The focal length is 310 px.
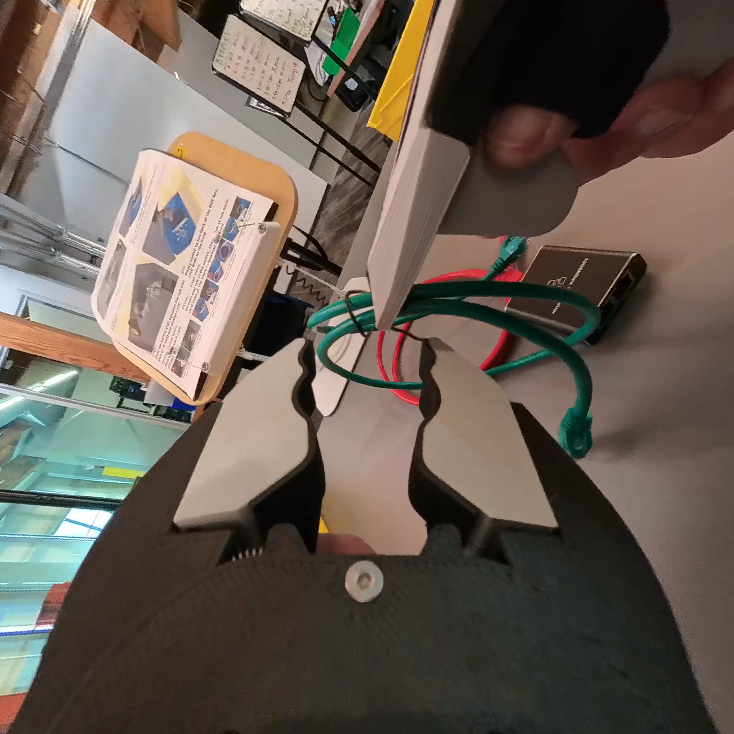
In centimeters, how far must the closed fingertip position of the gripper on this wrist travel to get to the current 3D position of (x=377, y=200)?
55.7

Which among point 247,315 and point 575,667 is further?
point 247,315

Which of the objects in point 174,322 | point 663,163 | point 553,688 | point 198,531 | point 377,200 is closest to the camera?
point 553,688

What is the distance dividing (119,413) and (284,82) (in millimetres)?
3657

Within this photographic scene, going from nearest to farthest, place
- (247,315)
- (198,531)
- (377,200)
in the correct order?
(198,531) → (247,315) → (377,200)

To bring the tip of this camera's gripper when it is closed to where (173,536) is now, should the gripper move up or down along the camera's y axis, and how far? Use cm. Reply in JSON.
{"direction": "down", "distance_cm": 4.3}

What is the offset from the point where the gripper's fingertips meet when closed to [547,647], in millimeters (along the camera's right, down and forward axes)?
(24, 49, -100)

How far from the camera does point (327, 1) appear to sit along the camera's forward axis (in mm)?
1334

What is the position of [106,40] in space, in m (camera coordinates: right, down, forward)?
(-2.760, -3.456, 3.262)

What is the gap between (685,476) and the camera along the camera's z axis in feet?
0.453

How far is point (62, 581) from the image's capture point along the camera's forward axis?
173.26 inches

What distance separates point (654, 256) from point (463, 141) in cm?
17.0

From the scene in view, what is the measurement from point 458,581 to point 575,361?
0.112m

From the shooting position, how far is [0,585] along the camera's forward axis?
4209 mm

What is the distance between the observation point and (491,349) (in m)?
0.250

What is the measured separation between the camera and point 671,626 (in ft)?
0.156

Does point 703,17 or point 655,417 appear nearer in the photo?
point 703,17

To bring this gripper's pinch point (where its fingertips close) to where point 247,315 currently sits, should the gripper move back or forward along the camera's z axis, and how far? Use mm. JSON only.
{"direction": "forward", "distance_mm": 261}

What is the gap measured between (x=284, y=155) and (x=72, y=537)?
6379mm

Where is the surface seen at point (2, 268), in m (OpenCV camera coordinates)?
(-3.308, -0.889, 2.792)

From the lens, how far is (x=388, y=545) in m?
0.274

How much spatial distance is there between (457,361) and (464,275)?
0.207 metres

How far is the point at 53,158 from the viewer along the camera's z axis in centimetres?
324.0

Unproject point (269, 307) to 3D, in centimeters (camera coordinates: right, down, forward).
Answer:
(-66.9, -40.6, 211.8)

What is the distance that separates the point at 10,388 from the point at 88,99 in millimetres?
3113

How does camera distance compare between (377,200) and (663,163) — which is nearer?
(663,163)

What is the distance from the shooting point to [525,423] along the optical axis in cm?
8.3
